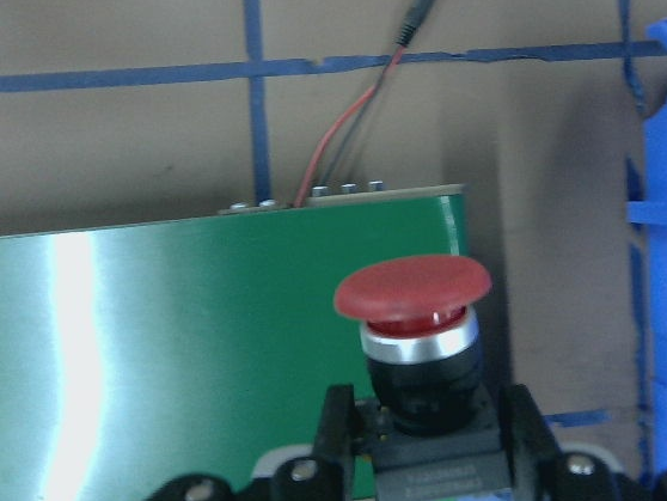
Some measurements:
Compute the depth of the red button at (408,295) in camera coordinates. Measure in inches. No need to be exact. About 5 inches
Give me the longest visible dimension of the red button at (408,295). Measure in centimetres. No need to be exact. About 4 centimetres
